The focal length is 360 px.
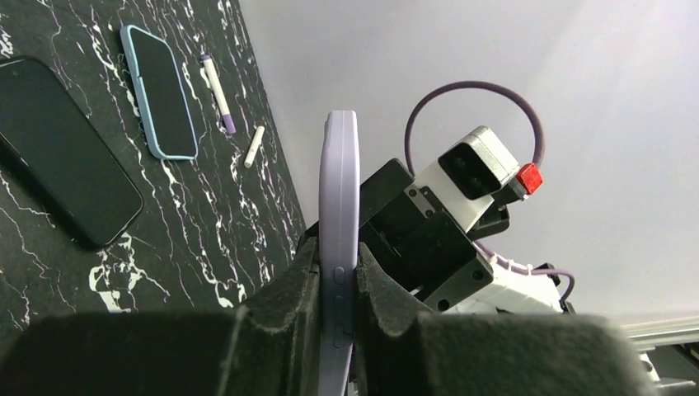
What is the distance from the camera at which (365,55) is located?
762 mm

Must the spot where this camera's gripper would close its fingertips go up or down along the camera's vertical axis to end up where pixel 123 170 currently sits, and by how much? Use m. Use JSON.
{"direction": "up", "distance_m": 0.047}

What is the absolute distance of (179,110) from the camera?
0.439 meters

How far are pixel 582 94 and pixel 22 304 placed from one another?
871 mm

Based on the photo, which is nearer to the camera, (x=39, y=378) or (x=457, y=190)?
(x=39, y=378)

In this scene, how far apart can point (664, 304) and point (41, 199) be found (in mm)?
1071

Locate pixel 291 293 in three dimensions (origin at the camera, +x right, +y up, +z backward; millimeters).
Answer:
(-12, -22, -85)

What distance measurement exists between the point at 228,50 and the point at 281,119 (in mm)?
200

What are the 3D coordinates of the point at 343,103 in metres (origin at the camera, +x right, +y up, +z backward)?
(0.001, 0.217, -0.792)

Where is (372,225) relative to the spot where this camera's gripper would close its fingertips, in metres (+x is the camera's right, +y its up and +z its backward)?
(0.024, -0.001, -0.122)

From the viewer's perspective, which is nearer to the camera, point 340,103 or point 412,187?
point 412,187

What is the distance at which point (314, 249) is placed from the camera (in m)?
0.121

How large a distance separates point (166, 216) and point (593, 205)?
2.617 ft

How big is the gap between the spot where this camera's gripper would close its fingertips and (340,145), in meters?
0.050

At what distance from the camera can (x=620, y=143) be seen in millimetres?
700

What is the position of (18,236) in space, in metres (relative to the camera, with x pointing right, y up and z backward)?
(-0.225, -0.024, -0.244)

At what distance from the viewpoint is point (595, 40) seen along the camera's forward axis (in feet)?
2.190

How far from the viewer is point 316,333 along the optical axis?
9.9 centimetres

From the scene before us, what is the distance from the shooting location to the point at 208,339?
0.033 m

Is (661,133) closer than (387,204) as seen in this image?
No

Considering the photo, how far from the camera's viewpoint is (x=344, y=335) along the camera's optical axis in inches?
4.59

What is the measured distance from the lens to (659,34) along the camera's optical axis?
2.114ft

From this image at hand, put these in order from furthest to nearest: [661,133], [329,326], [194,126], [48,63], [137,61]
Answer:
[661,133]
[194,126]
[137,61]
[48,63]
[329,326]

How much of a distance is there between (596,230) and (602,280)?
11.7cm

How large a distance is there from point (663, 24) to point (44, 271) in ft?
3.153

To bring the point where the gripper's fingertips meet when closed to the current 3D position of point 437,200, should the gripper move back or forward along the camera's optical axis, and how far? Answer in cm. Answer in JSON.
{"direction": "forward", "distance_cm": 12.2}

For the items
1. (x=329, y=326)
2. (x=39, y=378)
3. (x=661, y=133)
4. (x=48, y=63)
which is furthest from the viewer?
(x=661, y=133)
